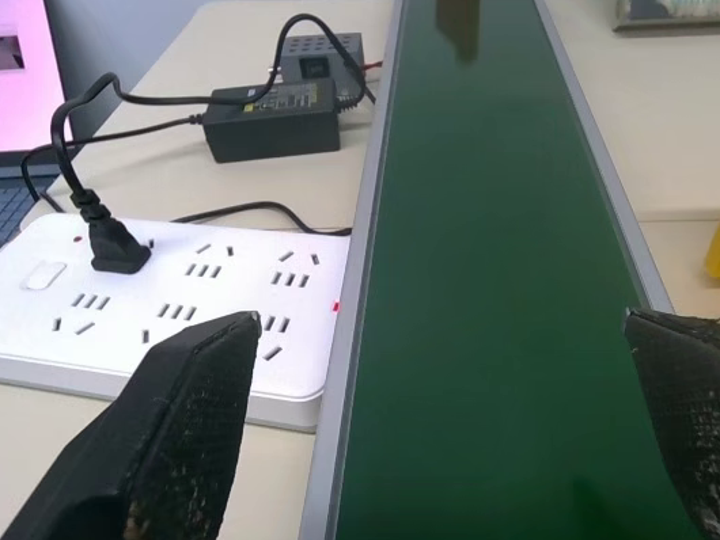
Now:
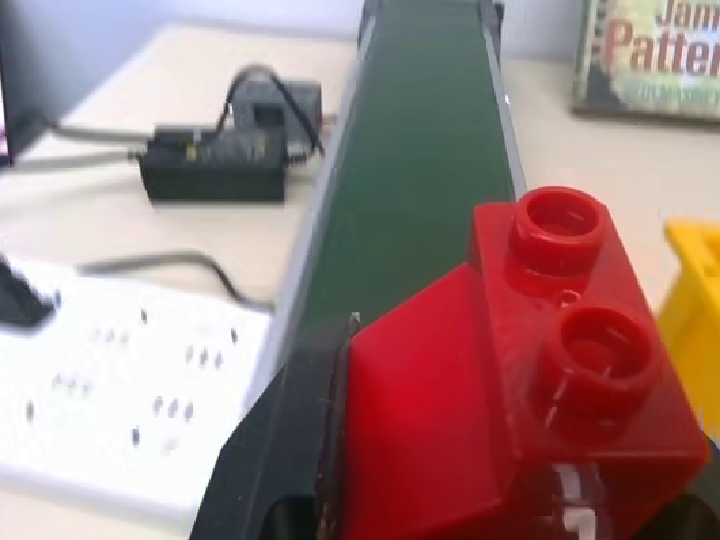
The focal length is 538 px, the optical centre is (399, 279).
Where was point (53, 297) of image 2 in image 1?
[148, 244]
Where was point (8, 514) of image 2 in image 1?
hidden
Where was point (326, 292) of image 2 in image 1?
[402, 196]
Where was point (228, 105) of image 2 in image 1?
[276, 61]
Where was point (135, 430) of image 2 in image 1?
hidden
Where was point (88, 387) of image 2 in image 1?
[192, 312]
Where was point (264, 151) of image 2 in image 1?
[316, 97]
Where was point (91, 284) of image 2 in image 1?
[180, 228]
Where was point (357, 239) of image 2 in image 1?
[424, 150]
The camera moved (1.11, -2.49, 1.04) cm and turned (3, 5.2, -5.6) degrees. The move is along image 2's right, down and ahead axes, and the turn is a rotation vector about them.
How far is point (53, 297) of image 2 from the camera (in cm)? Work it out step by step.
Same point in image 1: (148, 244)
Lens distortion: small
Without the rotation = (148, 244) rotated by (-3, -5.2, 5.6) degrees = (90, 243)
Shift in y = 243 - 297 = -54 px
Pixels from centre = 243 - 279 = -36 px
Depth = (focal length * move down - pixels from centre * move ahead) / shift = (538 * (-2.49) - (-36) * 1.04) / (-54) = (-1339.62 - (-37.44)) / (-54) = -1302.18 / (-54) = 24.1 cm
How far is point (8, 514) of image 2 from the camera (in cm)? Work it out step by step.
Same point in image 1: hidden, so can't triangulate
Estimated depth ≈ 18.0 cm
